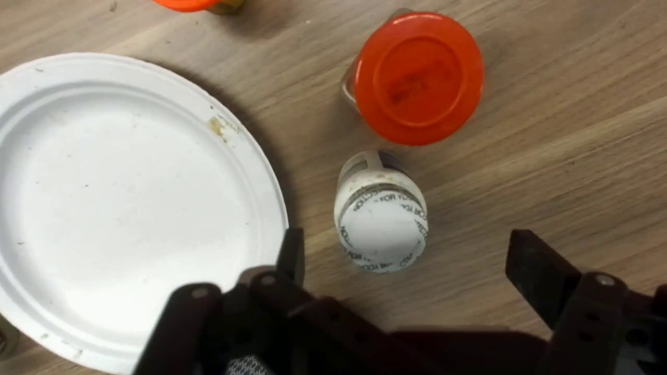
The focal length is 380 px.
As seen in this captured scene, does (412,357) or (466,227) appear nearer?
(412,357)

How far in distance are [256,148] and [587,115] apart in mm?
201

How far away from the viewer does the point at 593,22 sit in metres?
0.22

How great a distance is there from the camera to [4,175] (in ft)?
0.81

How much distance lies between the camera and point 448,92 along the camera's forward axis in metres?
0.13

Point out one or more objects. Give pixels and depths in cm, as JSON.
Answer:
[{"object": "round white paper plate", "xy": [130, 198], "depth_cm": 25.4}, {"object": "wooden table", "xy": [573, 172], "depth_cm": 24.2}, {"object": "small white cylindrical bottle", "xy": [381, 214], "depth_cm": 16.2}]

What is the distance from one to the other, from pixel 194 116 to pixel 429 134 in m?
0.15

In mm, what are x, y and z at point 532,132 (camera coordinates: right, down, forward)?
(121, -36, 236)

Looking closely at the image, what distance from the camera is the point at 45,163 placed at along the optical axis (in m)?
0.25

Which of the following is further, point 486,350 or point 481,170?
point 481,170

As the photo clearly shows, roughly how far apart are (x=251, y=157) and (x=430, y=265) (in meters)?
0.14

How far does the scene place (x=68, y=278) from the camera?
0.27m

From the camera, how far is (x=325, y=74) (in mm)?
231

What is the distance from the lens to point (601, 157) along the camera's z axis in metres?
0.24

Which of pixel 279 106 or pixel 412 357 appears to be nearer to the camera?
pixel 412 357

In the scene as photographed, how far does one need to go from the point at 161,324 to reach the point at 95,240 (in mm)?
209

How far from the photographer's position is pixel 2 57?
9.26 inches

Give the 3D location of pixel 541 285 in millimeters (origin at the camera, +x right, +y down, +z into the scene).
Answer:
(72, 34, 134)
